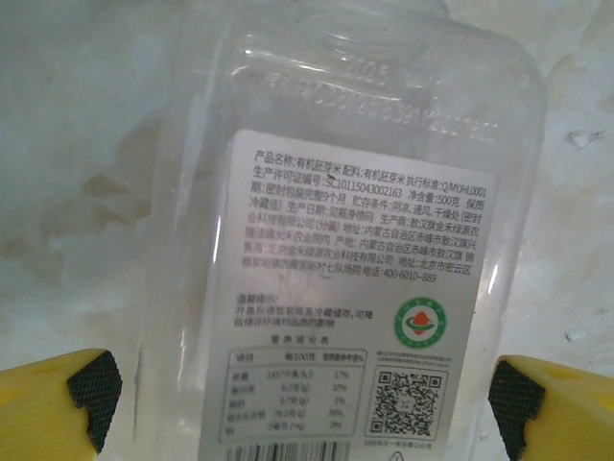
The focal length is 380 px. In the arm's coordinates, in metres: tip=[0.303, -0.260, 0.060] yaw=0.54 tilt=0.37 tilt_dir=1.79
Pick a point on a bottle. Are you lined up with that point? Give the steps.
Bottle: pixel (382, 100)
Where the gripper would land: (288, 314)
Gap right in the image ≈ 0.033 m
Gap up in the image ≈ 0.076 m
Image right, in the arm's axes = (cos(yaw), sin(yaw)) = (cos(0.54), sin(0.54)) = (0.858, 0.514)
Image up, in the arm's axes = (-sin(yaw), cos(yaw)) = (-0.514, 0.858)
Move = gap right · image right + gap up · image up = 0.033 · (0.858, 0.514) + 0.076 · (-0.514, 0.858) = (-0.011, 0.082) m
Goal = tip + move = (0.303, -0.260) + (-0.011, 0.082) = (0.292, -0.178) m
Length of the move = √((-0.011)² + 0.082²) = 0.083 m
Lined up (within 0.02 m)? 0.083 ≥ 0.02, so no
